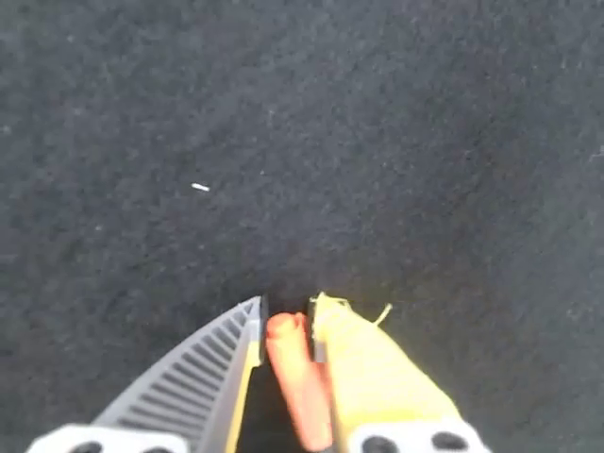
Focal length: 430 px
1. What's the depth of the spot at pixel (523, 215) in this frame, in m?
Approximately 0.145 m
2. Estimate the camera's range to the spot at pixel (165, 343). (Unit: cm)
Approximately 13.8 cm
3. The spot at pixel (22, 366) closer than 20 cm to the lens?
Yes
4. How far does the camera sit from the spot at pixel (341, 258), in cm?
Approximately 13.7 cm
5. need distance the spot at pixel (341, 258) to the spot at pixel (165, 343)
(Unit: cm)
Approximately 6.3 cm
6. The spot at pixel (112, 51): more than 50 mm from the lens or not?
Yes
